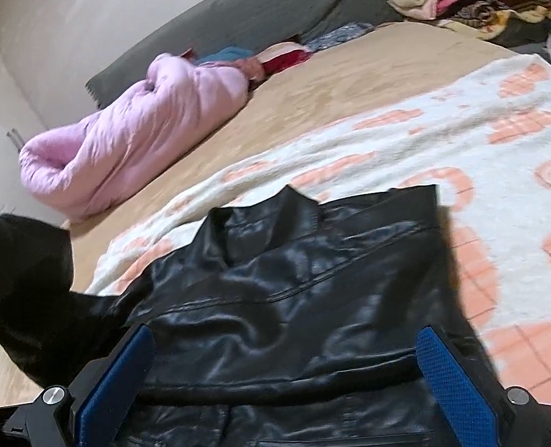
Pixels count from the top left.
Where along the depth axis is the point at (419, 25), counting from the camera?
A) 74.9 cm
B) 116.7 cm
B) 116.7 cm
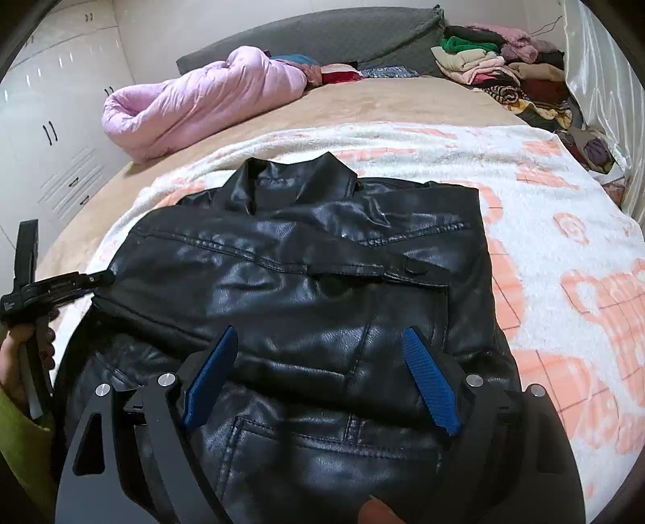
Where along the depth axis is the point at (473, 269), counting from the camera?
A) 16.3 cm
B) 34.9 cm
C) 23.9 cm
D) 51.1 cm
A) 16.3 cm
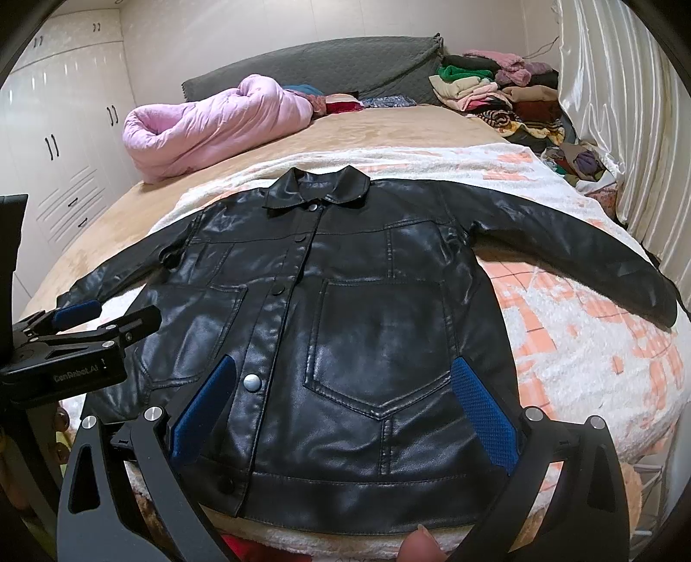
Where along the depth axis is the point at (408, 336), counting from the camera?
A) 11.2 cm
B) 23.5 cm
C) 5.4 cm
B) 23.5 cm
